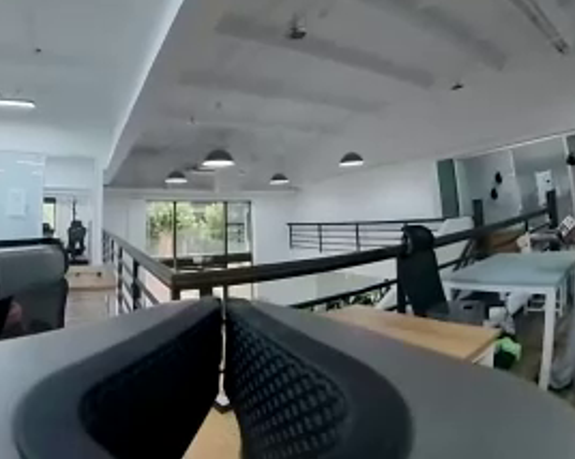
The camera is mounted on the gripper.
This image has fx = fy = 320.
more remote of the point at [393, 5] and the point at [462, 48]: The point at [462, 48]
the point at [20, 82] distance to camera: 13.5 ft
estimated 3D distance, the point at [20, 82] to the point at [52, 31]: 6.2 ft
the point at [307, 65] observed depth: 16.6 ft
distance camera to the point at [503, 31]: 13.1 ft
